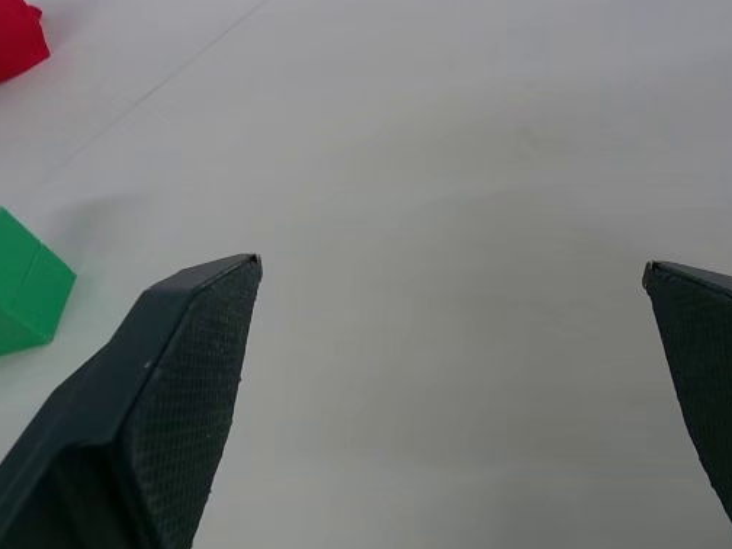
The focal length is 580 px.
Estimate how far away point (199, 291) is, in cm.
7.6
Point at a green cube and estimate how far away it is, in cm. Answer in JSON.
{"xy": [9, 283], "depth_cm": 19.9}
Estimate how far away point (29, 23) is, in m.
0.385
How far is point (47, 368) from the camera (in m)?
0.195
